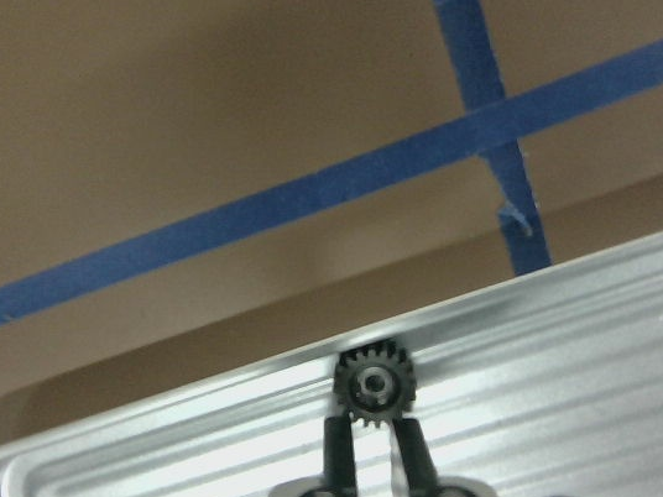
Input: Which one's further back, the ribbed metal tray @ (575, 359) or point (496, 38)?
Output: the ribbed metal tray @ (575, 359)
Input: Which one's further back, point (499, 80) or point (448, 469)?
Output: point (448, 469)
Input: Which one's further back, point (402, 460) or point (358, 450)?
Output: point (358, 450)
Input: If I drew a straight line from point (448, 469) to the ribbed metal tray @ (575, 359), how long would it be? Roughly is fine.
Output: 0.05m
Input: For this image, is point (450, 323) less than 0.07m away from the camera?
Output: no
Input: how about point (480, 338), is it farther than 0.4m from the camera
Output: no
